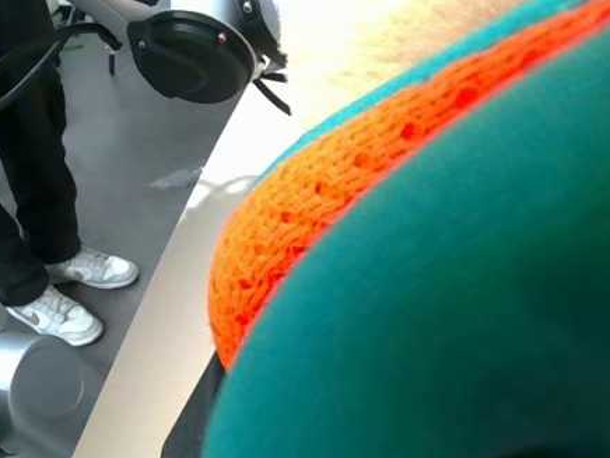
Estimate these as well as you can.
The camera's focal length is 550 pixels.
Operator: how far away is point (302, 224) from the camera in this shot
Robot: roughly 5.8 centimetres
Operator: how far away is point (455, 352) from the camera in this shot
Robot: roughly 5.2 centimetres
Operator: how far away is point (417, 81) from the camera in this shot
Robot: roughly 5.8 centimetres
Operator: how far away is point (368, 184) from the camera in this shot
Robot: roughly 5.6 centimetres
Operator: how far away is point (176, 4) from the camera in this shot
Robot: roughly 29.4 centimetres
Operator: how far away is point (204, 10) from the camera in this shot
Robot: roughly 29.3 centimetres
